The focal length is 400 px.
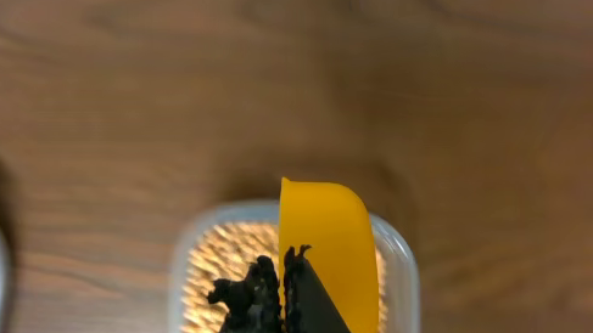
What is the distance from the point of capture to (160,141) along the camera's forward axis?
328mm

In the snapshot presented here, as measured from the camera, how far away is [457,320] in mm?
334

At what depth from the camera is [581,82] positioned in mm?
368

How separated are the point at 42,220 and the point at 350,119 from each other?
272mm

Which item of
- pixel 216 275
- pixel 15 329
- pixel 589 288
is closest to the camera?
pixel 216 275

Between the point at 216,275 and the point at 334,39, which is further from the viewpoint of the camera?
the point at 334,39

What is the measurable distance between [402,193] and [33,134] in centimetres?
31.8

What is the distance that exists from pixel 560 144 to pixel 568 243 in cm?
8.5

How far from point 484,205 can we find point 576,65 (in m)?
0.159

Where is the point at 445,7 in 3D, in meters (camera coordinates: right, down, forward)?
(0.136, -0.146, 0.365)

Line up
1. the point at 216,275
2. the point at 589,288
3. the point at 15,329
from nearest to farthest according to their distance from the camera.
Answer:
the point at 216,275 < the point at 15,329 < the point at 589,288

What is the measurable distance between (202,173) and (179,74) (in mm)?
89

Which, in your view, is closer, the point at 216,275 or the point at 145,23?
the point at 216,275

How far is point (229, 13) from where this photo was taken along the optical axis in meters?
0.346

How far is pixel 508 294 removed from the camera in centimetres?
34.0

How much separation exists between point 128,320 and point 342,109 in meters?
0.248

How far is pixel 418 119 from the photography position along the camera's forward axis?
350 mm

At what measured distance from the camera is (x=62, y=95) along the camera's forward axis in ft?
1.066

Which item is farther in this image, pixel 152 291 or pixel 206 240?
pixel 152 291

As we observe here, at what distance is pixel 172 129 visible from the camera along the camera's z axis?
330 millimetres

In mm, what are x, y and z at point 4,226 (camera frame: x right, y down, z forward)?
(-241, 50, 309)

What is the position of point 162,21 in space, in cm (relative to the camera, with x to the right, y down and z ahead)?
(-12.0, -13.0, 34.0)

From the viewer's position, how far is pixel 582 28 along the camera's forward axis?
37.5cm
